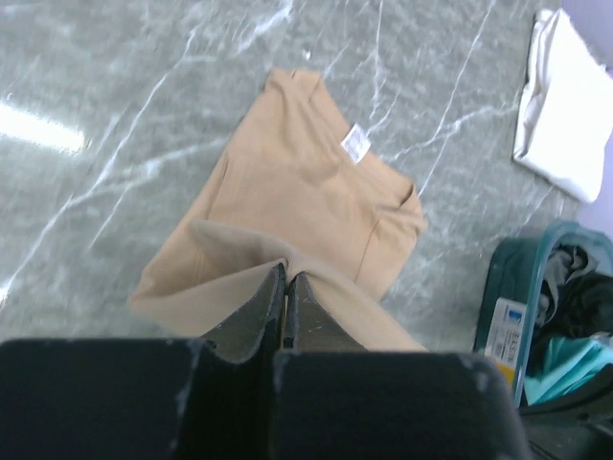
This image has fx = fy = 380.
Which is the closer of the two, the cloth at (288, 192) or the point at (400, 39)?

I'd say the cloth at (288, 192).

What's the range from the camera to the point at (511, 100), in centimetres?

Roughly 54.4 cm.

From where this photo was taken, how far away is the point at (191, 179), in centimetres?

About 31.7 cm from the camera.

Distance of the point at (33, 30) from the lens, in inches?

Somewhere near 10.0 in.

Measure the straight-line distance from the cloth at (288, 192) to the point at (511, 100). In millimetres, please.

approx 397 mm

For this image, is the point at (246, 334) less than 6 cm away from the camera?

no

